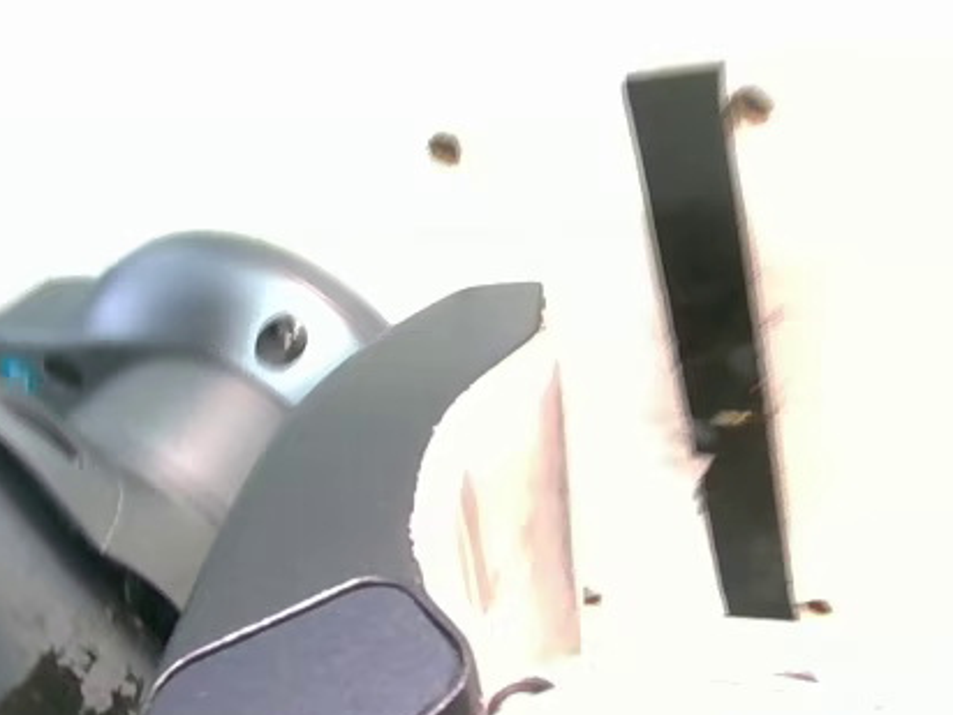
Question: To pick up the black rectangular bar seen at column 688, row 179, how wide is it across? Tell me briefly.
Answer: Close to 1.8cm.

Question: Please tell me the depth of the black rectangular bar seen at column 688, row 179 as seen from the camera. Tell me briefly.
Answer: 18.1cm from the camera.

